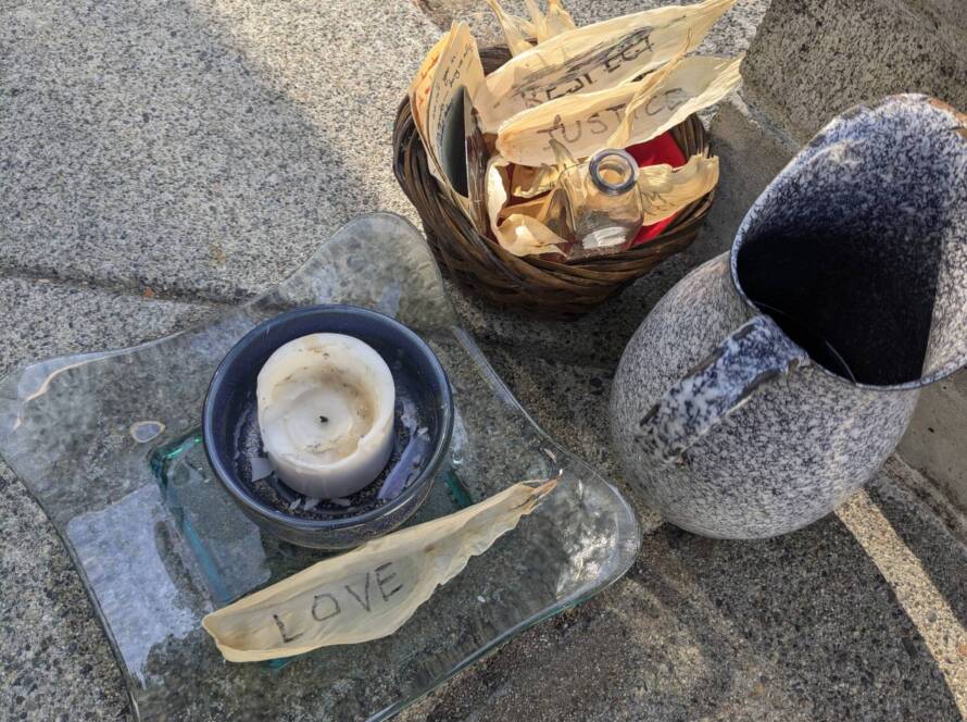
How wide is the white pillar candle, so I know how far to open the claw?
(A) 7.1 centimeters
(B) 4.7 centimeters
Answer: A
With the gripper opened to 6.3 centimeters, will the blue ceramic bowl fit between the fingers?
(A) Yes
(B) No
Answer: B
